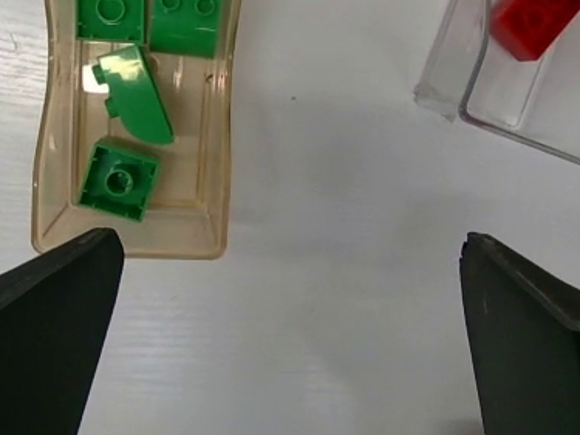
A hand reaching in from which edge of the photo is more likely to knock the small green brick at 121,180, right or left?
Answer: Left
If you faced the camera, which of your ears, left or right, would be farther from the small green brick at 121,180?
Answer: Left
